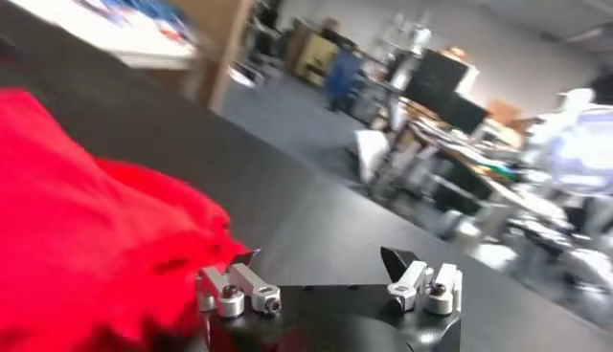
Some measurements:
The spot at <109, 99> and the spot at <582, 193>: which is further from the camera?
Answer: The spot at <582, 193>
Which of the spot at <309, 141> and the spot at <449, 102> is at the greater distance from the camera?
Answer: The spot at <309, 141>
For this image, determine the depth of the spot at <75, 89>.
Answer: 40.6 centimetres
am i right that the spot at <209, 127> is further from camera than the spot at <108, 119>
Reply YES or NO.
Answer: YES
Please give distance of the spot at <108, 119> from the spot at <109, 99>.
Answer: 6.0 centimetres
